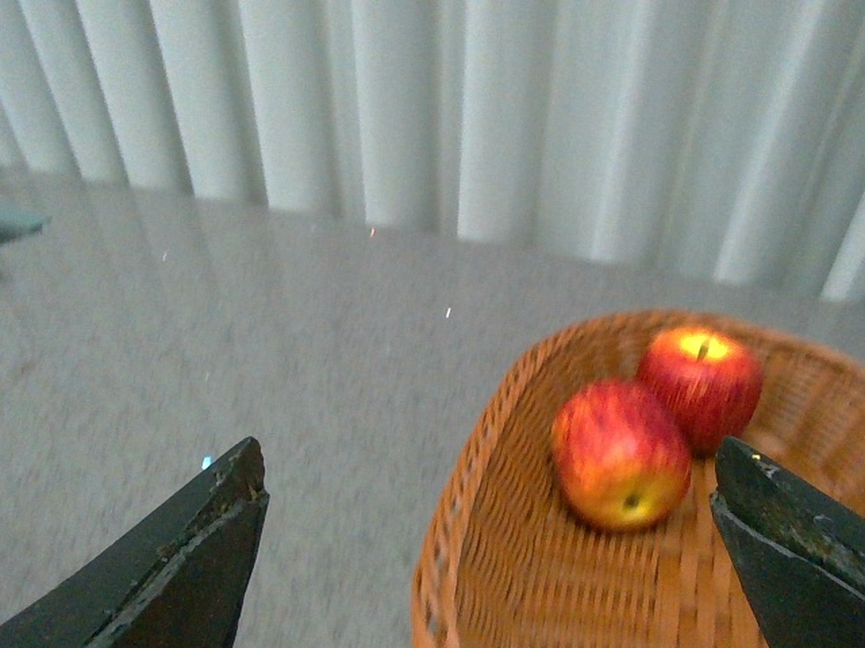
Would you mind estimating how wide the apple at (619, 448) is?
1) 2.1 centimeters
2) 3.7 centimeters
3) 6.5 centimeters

3)

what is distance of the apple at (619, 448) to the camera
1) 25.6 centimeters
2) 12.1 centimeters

1)

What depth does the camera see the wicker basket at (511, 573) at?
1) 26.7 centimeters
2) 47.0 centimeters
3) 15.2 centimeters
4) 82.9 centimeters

1)

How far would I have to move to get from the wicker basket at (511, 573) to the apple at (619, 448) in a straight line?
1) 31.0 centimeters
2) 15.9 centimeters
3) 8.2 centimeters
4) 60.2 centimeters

3)

